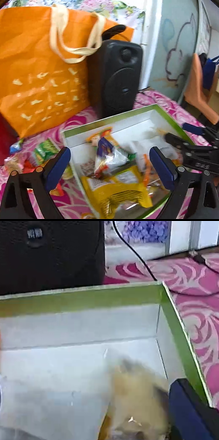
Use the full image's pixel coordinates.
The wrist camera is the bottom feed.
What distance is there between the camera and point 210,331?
26.6 centimetres

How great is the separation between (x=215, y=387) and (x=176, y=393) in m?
0.135

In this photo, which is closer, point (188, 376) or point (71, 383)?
point (188, 376)

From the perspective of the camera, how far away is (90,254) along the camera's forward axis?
0.232 meters

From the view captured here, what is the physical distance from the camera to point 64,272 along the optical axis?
0.235 m

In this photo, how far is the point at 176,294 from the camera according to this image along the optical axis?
313 mm

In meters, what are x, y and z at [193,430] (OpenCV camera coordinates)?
(0.031, 0.037, 0.086)

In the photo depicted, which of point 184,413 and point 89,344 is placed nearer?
point 184,413

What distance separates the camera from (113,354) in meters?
0.248

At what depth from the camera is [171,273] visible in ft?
1.138

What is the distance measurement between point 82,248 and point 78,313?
60 millimetres

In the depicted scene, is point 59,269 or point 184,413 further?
point 59,269

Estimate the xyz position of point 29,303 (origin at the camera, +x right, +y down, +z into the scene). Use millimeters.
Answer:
(-69, -23, 215)

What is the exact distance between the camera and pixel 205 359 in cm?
24.2

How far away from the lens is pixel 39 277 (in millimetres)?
234

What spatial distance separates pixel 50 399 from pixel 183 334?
9.9 cm

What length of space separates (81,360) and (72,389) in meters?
0.032
